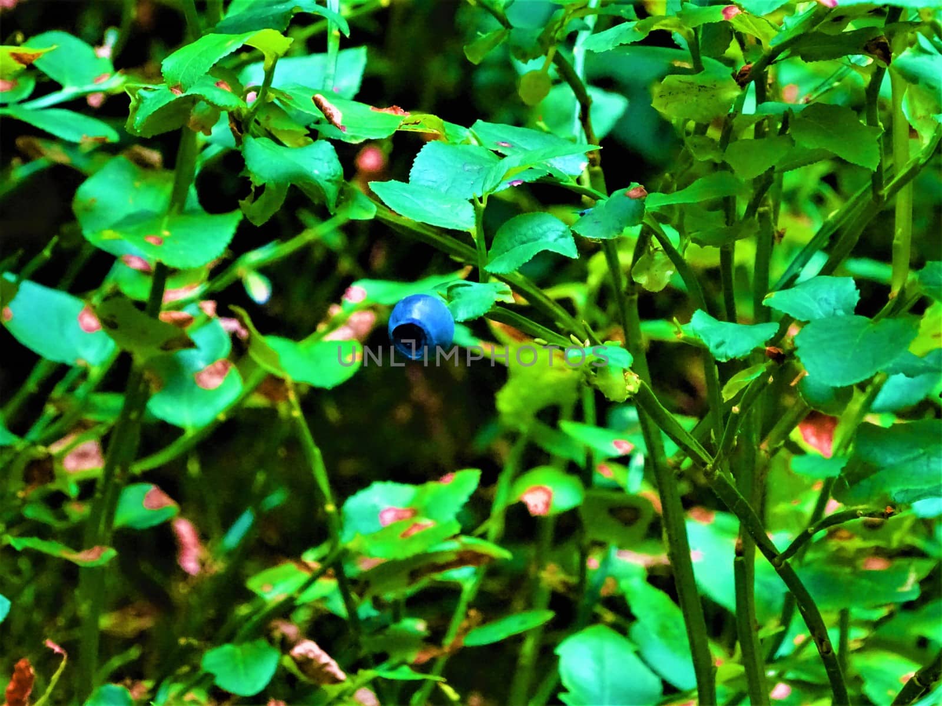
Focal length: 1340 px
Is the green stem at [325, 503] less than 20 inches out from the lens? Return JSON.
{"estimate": true}

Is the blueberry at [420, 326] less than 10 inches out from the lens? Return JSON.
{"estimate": true}

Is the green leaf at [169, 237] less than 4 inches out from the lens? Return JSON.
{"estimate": false}

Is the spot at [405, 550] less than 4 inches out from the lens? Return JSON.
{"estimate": false}

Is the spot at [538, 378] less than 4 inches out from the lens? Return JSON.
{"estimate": false}

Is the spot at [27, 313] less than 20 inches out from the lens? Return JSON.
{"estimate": true}

